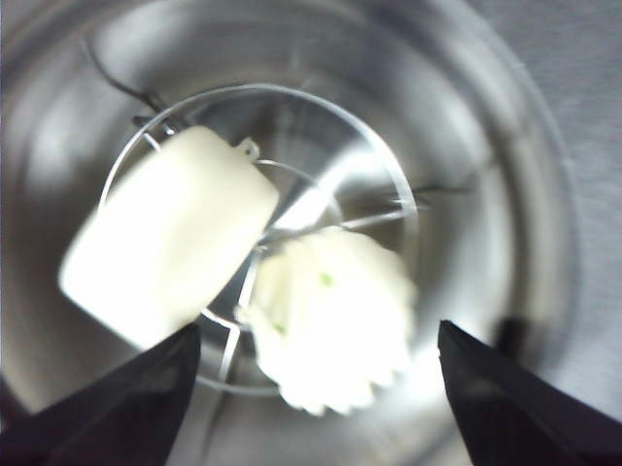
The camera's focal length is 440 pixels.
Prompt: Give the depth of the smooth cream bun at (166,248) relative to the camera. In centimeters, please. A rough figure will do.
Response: ~12 centimeters.

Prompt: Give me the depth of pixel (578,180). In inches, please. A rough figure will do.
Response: ~9 inches.

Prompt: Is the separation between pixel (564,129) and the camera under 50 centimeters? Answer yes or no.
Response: Yes.

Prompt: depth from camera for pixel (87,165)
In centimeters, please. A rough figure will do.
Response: ~21 centimeters.

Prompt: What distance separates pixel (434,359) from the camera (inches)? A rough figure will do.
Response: ~9 inches.

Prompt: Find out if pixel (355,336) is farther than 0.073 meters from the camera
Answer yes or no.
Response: Yes.

